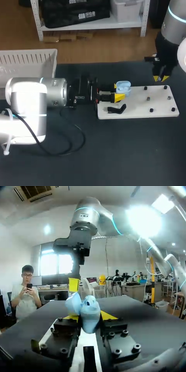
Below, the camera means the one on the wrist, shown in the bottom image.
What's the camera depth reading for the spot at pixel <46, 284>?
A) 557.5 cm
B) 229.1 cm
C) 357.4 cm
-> B)
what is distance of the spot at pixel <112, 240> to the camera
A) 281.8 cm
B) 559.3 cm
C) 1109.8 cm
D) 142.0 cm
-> A)
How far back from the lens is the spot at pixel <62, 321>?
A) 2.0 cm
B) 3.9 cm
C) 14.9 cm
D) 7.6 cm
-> D)
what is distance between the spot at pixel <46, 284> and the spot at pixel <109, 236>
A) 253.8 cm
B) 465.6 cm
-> A)
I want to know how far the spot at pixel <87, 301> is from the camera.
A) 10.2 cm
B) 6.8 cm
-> A)
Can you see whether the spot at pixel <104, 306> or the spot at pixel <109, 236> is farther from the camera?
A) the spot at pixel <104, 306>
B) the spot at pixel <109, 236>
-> A)
